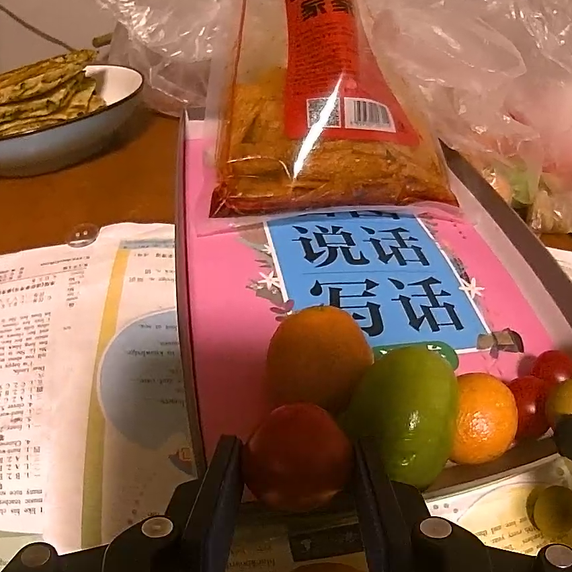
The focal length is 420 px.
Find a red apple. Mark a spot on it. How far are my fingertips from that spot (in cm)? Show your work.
Where the fingertips would meet: at (300, 449), depth ≈ 13.1 cm
Red apple: at (298, 454), depth ≈ 10.6 cm
Forward = object depth - fingertip depth = 10.6 - 13.1 = -2.5 cm
Right of the fingertips ≈ -0.1 cm
Down from the fingertips ≈ -0.5 cm
Total distance = sqrt(forward^2 + right^2 + down^2) = sqrt((-2.5)^2 + (-0.1)^2 + (-0.5)^2) = 2.6 cm
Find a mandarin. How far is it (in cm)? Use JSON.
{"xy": [485, 417], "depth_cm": 14.9}
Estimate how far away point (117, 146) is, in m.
0.302
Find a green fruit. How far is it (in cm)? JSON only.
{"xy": [408, 413], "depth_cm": 12.6}
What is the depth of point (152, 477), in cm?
15.0
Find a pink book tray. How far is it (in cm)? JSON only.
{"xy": [230, 286], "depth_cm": 20.7}
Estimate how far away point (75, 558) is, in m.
0.068
